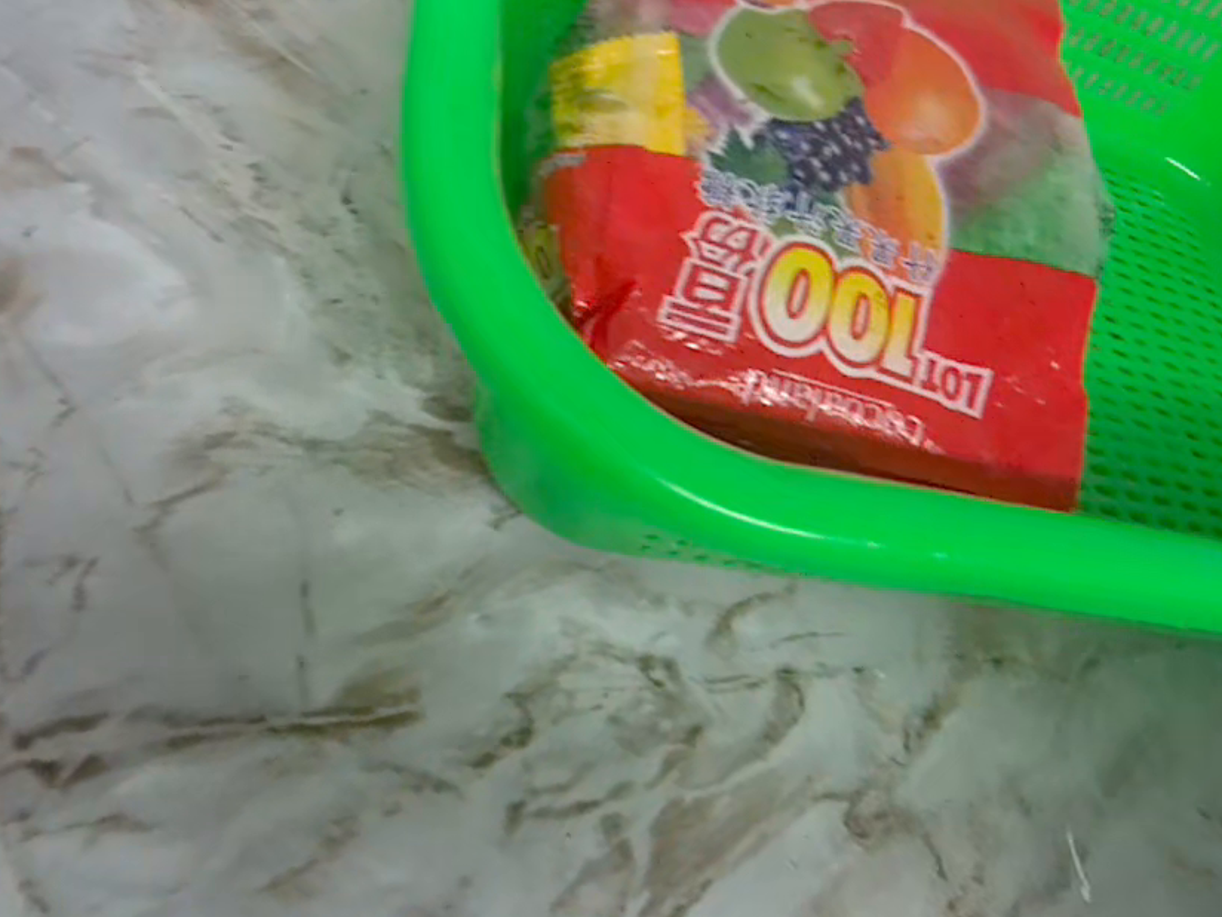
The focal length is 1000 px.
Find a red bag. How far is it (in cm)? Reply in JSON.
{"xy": [817, 217], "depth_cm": 22.8}
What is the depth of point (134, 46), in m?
0.258
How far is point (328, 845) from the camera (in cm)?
19.9
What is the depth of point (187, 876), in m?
0.188
